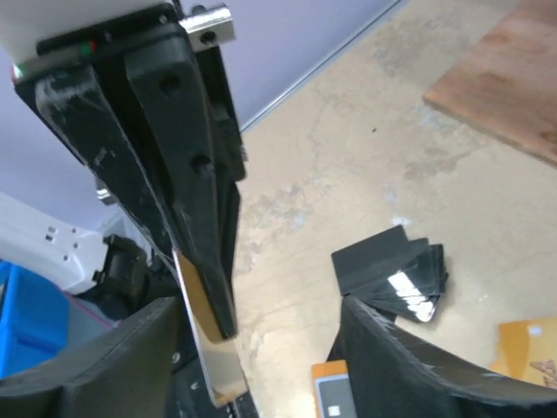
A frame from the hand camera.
Prompt: Which way must you shift to be aligned with the orange-gold VIP card: left or right?
Response: right

Prompt: how far do I still have to push forward to be even with the orange-gold VIP card
(Unit: cm)
Response: ~6.9 centimeters

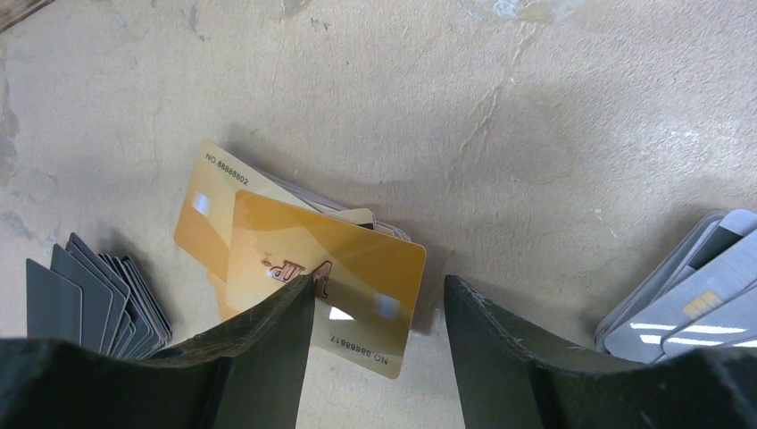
Prompt: Which way must you shift to be aligned with the orange-gold card near (290, 241): left or right?
Response: left

Prompt: how far do I still have to push forward to be even with the orange-gold card near (290, 241)
(Unit: cm)
Response: ~1.5 centimeters

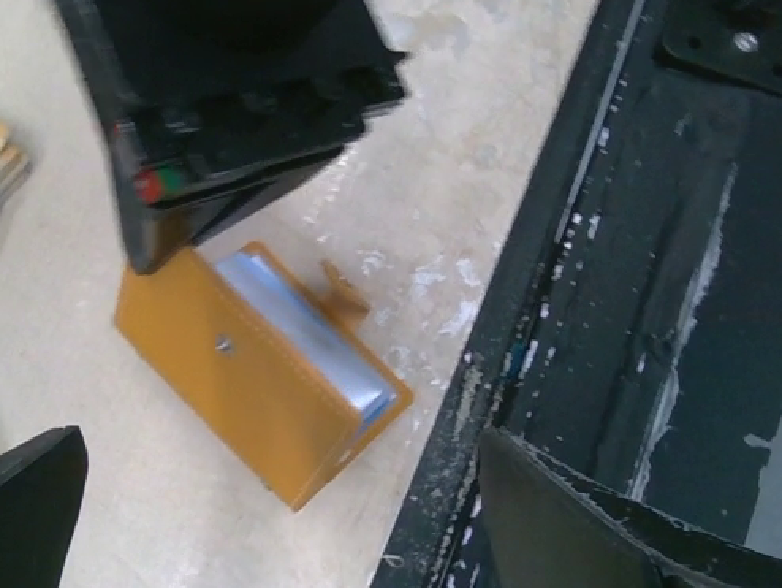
Prompt: Which way must you shift to be aligned with the card holder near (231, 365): left or right?
Response: left

Prompt: how far do I still have to push forward to be even with the card holder
(Unit: cm)
Response: ~6.0 centimeters

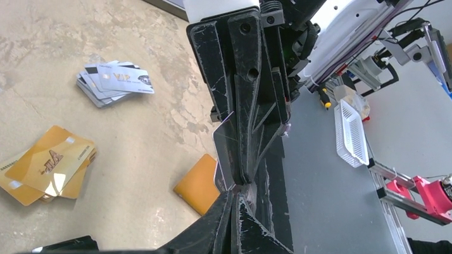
Prompt: Which way must you shift to be aligned with the thin credit card near (121, 78): left or right?
Response: left

Prompt: how far do I still have to push forward to be even with the thin credit card near (121, 78)
(Unit: cm)
Response: ~30.9 centimeters

